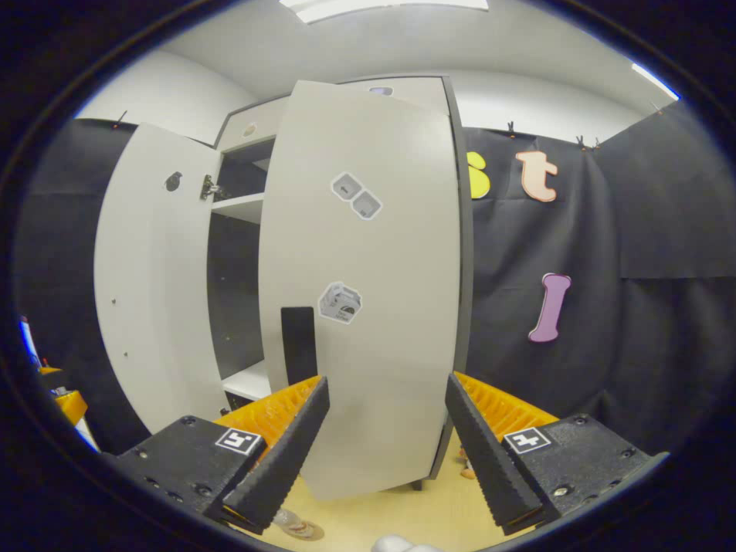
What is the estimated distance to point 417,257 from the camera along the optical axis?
321 millimetres

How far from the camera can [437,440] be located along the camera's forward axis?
346 mm

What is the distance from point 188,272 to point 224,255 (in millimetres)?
122

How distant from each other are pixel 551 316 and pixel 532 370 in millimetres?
244

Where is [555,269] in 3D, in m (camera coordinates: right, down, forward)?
(0.682, -0.031, 0.707)

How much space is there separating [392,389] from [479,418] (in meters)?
0.263

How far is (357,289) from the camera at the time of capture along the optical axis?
30.2 cm

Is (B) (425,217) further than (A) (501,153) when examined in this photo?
No

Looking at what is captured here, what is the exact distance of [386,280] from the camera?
31.2cm

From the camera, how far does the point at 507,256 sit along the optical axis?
781 mm

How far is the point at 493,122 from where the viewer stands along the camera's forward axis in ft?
2.629

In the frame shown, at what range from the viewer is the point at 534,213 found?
2.440 ft

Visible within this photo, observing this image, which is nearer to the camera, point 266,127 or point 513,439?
point 513,439

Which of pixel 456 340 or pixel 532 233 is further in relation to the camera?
pixel 532 233

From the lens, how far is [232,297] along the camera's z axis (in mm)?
534

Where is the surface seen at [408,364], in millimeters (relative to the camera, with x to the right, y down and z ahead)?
(57, 143, 325)

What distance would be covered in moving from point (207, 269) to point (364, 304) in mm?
377
